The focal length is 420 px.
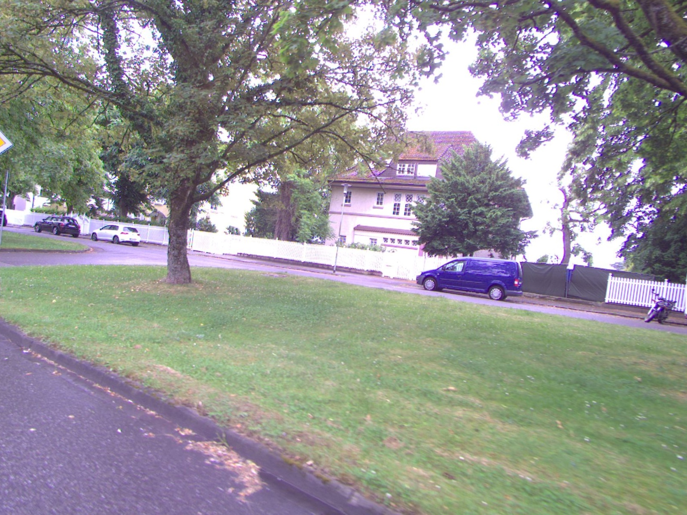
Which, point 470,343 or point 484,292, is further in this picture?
point 484,292

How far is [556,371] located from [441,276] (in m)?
14.0

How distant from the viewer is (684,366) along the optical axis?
6.37 m

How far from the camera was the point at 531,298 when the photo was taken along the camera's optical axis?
22574 millimetres

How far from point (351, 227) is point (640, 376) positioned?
30474 mm

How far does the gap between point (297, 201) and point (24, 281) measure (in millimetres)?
20265

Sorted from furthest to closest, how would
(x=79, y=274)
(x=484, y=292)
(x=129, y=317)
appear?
(x=484, y=292) > (x=79, y=274) > (x=129, y=317)

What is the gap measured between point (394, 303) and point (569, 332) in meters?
4.35

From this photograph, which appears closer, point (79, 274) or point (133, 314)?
point (133, 314)

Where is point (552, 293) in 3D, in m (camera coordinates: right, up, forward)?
(11.01, -1.82, 22.53)

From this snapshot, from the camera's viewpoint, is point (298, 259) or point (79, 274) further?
point (298, 259)

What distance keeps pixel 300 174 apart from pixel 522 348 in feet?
70.9

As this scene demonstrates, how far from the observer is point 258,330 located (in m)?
7.42

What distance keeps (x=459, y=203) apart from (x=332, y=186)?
14.8 m

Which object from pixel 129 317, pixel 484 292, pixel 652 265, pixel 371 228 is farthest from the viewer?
pixel 371 228

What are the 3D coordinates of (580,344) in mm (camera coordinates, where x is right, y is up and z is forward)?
(4495, -1594, 8094)

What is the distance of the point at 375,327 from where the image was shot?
8245 mm

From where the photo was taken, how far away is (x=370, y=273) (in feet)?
88.9

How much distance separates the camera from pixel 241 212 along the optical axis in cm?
5354

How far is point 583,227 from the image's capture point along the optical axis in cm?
3944

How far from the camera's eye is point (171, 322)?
7.29 meters

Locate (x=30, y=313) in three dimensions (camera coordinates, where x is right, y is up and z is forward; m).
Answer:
(-4.95, -0.84, 6.57)

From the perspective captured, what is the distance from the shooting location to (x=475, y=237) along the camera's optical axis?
24.4m
